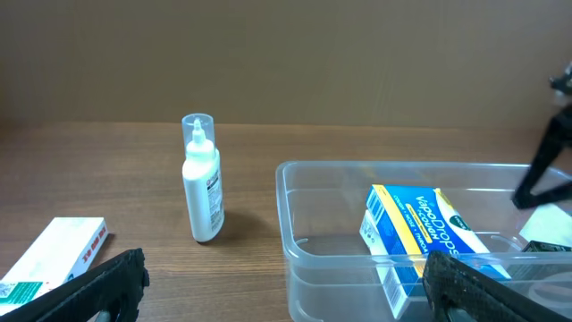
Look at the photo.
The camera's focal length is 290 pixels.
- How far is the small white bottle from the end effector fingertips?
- 21 cm.
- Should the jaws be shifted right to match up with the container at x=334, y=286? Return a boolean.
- True
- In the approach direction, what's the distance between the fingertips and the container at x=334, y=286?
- 8 cm.
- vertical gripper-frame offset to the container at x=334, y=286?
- 11 cm down.
